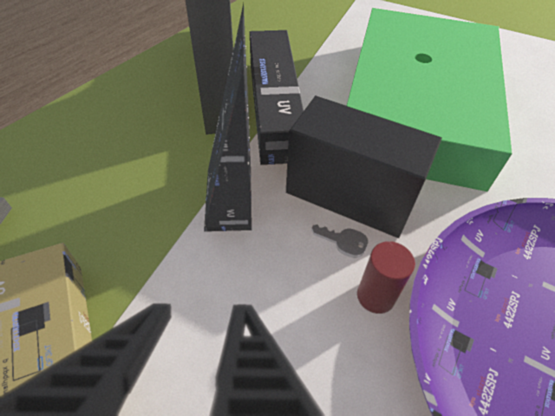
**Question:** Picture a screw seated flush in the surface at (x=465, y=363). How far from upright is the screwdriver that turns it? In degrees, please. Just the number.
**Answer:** 0

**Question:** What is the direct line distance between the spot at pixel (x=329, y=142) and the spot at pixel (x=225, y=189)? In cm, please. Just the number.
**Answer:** 7

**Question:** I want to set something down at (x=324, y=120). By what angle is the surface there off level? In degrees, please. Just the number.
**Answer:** 0

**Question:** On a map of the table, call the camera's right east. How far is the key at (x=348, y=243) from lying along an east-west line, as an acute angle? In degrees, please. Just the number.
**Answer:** 25

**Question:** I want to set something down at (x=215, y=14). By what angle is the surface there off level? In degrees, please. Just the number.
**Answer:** 90

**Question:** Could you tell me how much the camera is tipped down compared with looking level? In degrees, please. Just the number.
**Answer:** 52

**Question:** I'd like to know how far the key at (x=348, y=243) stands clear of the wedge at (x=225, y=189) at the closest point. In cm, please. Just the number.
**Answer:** 4

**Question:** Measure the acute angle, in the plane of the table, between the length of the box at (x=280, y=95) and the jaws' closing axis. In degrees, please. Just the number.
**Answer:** 84

